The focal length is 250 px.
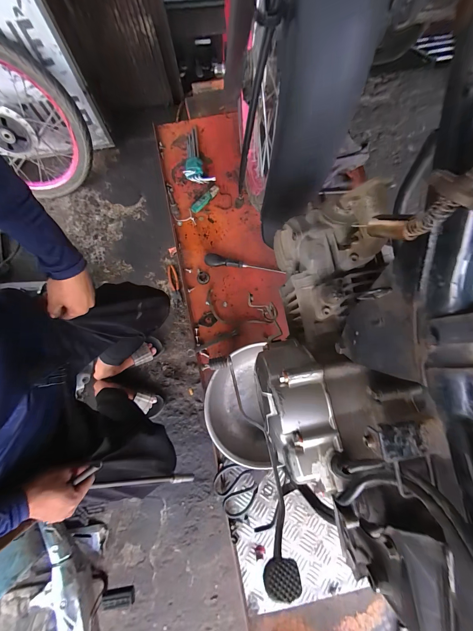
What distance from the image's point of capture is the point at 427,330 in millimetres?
190

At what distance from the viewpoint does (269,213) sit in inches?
17.71

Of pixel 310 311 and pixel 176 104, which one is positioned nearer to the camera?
pixel 310 311

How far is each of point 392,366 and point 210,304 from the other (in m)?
0.50

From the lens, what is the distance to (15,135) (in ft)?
2.98

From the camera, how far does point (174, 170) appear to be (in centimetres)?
74.7

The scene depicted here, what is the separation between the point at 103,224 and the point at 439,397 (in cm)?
133.2

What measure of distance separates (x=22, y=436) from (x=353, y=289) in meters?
0.58

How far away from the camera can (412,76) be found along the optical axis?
132.5cm

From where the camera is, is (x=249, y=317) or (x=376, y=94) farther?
(x=376, y=94)

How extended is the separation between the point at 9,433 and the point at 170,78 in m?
1.48

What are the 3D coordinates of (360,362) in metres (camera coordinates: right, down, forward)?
(0.125, 0.047, 0.250)

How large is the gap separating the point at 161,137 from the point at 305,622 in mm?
1293

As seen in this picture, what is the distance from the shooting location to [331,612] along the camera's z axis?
53.0 centimetres

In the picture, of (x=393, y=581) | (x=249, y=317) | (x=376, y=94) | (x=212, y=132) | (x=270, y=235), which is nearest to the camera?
(x=393, y=581)

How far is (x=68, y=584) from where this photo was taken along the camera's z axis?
783 mm

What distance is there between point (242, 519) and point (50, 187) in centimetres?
146.0

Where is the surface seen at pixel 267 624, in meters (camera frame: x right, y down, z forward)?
(0.065, 0.654, 0.525)

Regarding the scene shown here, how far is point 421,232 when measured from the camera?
0.540 ft

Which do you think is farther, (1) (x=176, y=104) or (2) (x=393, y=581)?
(1) (x=176, y=104)

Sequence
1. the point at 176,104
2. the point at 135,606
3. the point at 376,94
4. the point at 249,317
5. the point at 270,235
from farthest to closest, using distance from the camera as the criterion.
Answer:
the point at 376,94 → the point at 176,104 → the point at 135,606 → the point at 249,317 → the point at 270,235

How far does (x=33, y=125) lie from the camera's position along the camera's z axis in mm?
917

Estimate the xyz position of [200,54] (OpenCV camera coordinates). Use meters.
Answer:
(-0.192, -1.405, 1.333)
